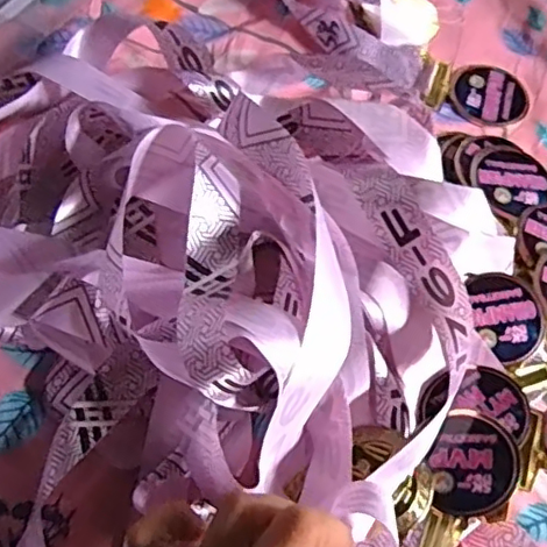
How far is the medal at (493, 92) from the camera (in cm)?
42.8
